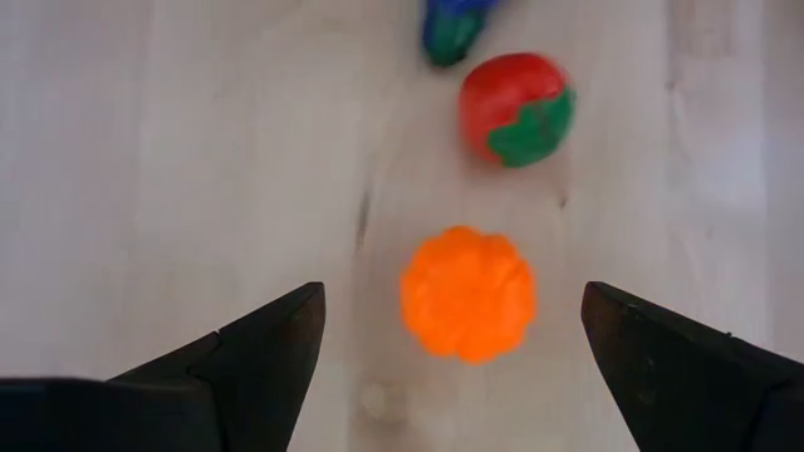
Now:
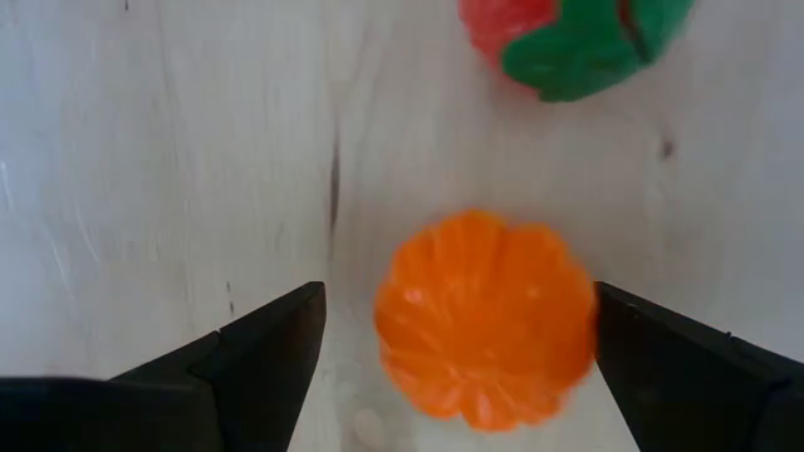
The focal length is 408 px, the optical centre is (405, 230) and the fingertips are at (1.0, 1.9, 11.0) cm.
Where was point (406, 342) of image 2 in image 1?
[426, 301]
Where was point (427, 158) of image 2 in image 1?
[427, 199]
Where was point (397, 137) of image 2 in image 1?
[408, 185]
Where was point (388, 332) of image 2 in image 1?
[416, 293]
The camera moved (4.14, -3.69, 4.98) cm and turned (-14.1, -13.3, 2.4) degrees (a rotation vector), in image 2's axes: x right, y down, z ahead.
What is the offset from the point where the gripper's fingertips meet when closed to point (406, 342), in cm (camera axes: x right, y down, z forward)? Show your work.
Same point in image 1: (426, 301)
Lens distortion: small
With the camera's turn undone = (426, 301) rotated by (14.1, 13.3, -2.4) degrees = (524, 197)
Parallax in y = 197 - 342 = -145 px
Pixels from centre = 197 - 230 = -33 px
Depth = (focal length * move down - pixels from centre * move ahead) / parallax = (408 * (-3.69) - (-33) * 4.98) / (-145) = (-1505.52 - (-164.34)) / (-145) = -1341.18 / (-145) = 9.2 cm
Right of the camera = (x - centre x) * depth / focal length = (406 - 405) * 9.2 / 408 = 0.0 cm
Down from the camera = (y - centre y) * depth / focal length = (342 - 230) * 9.2 / 408 = 2.5 cm
Offset = (right, down, depth) - fingertips = (0.0, 2.5, 9.2) - (1.0, 1.9, 11.0) = (-1.0, 0.6, -1.8) cm
Between the fingers? yes
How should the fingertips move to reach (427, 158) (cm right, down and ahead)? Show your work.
Same point in image 1: (427, 199)
Lens distortion: small
With the camera's turn undone = (427, 199) rotated by (14.1, 13.3, -2.4) degrees = (526, 87)
Parallax in x = 526 - 427 = 99 px
Pixels from centre = 526 - 405 = 121 px
Depth = (focal length * move right - pixels from centre * move ahead) / parallax = (408 * 4.14 - 121 * 4.98) / 99 = (1689.12 - 602.58) / 99 = 1086.54 / 99 = 11.0 cm
Right of the camera = (x - centre x) * depth / focal length = (427 - 405) * 11.0 / 408 = 0.6 cm
Down from the camera = (y - centre y) * depth / focal length = (158 - 230) * 11.0 / 408 = -1.9 cm
Offset = (right, down, depth) - fingertips = (0.6, -1.9, 11.0) - (1.0, 1.9, 11.0) = (-0.4, -3.8, 0.0) cm
Between the fingers? no
